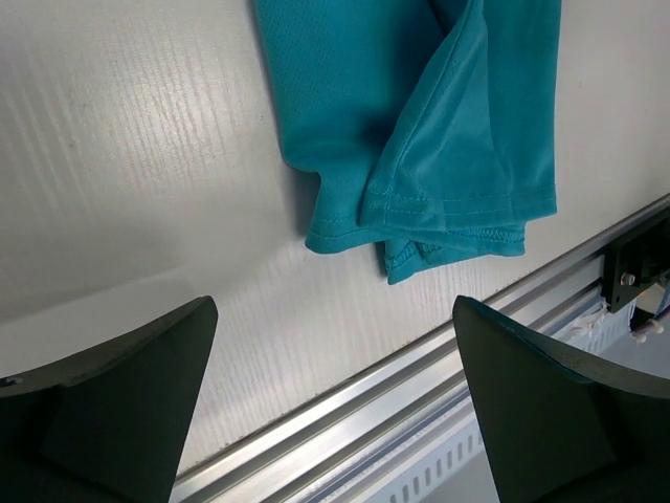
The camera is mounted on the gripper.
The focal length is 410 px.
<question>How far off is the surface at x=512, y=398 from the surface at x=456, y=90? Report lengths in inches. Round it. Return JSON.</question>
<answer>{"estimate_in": 5}</answer>
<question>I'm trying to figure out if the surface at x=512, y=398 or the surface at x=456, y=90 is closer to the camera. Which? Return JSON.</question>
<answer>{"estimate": "surface at x=512, y=398"}</answer>
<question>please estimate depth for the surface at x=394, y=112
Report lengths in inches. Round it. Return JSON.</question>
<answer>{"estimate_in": 7}</answer>
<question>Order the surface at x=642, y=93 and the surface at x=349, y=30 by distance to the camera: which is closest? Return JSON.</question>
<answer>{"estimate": "surface at x=349, y=30"}</answer>
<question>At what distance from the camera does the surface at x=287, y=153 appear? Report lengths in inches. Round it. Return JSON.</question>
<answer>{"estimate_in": 7}</answer>
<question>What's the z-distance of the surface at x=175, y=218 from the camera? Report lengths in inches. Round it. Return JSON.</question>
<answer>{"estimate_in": 6}</answer>
